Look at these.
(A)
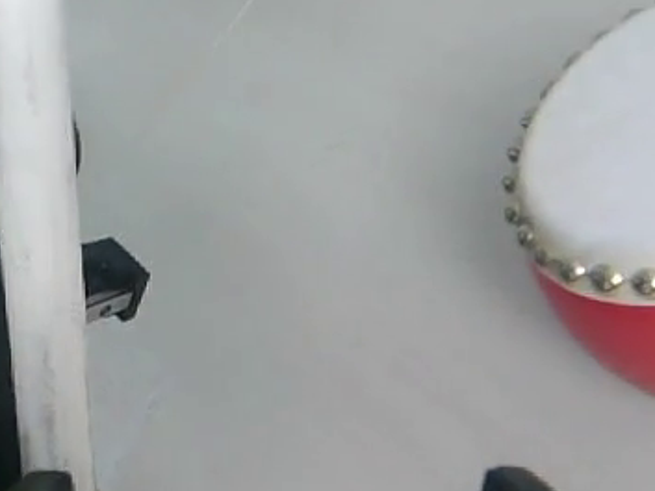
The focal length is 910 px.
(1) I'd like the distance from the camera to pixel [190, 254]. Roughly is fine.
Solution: 62 centimeters
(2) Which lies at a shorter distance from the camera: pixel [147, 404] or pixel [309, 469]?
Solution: pixel [309, 469]
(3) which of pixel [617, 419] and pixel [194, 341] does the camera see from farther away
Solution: pixel [194, 341]
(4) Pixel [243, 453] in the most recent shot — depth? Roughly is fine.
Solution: 47 centimeters
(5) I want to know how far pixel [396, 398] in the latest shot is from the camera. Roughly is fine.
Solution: 43 centimeters
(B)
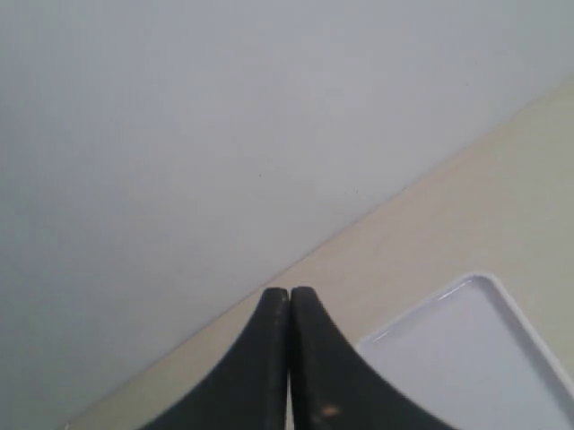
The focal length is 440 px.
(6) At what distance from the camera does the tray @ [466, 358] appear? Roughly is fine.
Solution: 41 centimeters
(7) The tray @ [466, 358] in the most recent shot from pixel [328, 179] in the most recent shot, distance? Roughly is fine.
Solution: 32 centimeters
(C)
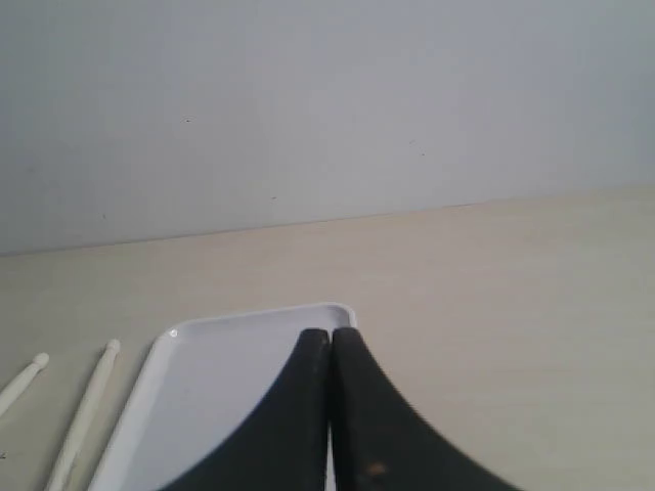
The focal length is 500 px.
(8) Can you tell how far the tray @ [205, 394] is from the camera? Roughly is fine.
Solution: 42 centimeters
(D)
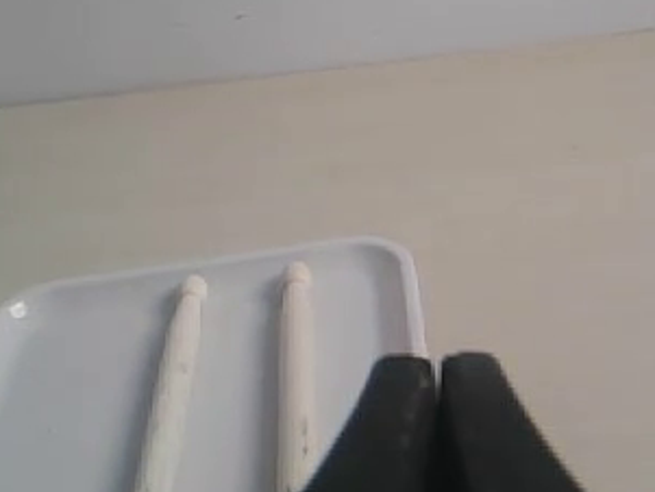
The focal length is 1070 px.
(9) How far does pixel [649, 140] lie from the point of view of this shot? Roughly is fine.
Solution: 55 centimeters
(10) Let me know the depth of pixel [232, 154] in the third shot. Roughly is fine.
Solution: 67 centimeters
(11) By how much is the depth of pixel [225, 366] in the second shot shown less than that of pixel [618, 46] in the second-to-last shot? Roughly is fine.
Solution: 50 centimeters
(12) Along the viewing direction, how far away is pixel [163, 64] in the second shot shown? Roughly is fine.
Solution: 56 centimeters
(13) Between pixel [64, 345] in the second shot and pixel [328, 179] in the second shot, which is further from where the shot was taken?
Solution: pixel [64, 345] in the second shot
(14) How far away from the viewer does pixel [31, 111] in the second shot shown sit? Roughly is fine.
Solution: 59 centimeters
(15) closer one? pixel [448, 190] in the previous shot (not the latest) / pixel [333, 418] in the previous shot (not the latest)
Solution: pixel [333, 418] in the previous shot (not the latest)
